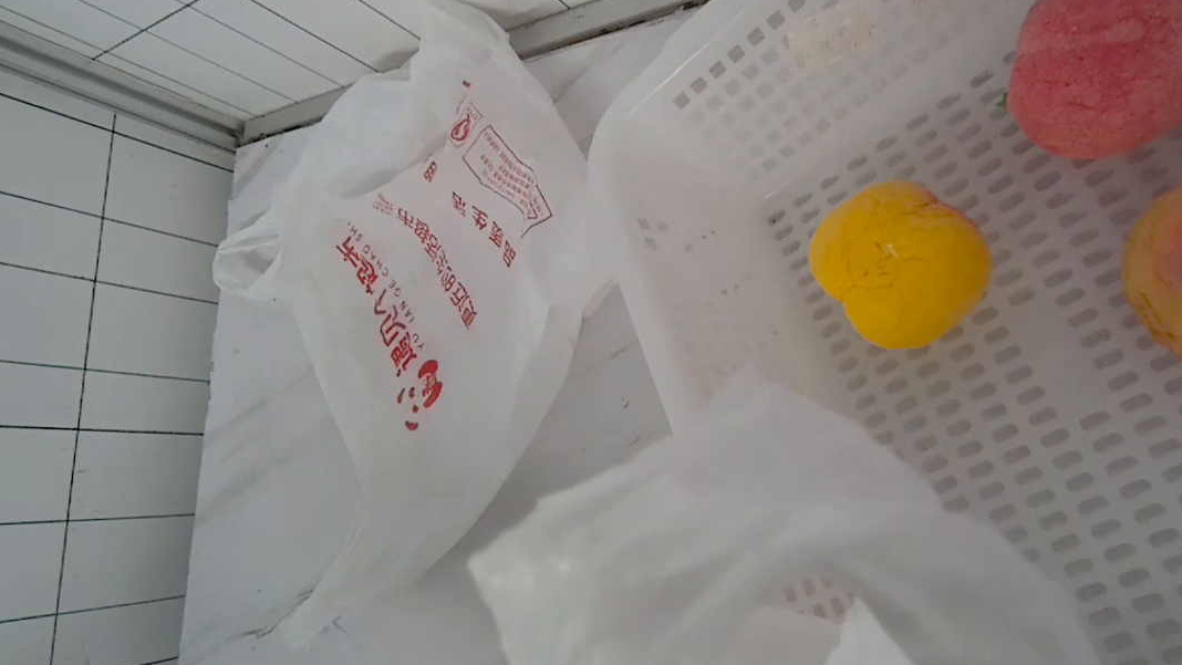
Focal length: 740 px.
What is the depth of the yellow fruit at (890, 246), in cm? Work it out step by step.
Real size ~ 6.7 cm
Opposite edges: (851, 198), (954, 326)
Size in pixels = sqrt((954 - 851)**2 + (326 - 198)**2) = 164 px
Depth = focal length * real size / size in pixels = 740 * 6.7 / 164 = 30.2 cm
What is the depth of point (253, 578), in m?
0.681
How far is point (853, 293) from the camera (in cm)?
32.4
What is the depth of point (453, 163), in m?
0.504
